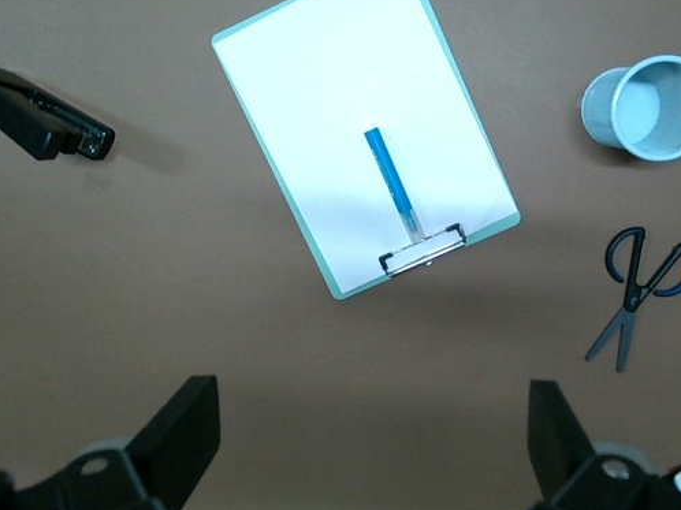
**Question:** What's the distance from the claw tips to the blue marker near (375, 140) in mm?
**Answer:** ~400 millimeters

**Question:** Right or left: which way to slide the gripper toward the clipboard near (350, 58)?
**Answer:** left

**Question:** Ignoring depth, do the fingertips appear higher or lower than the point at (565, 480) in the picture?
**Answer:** higher

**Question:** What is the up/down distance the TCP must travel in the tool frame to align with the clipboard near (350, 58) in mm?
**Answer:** 162 millimeters up

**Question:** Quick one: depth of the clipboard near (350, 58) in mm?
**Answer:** ~547 millimeters

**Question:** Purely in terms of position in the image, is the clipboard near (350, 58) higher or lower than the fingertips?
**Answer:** higher

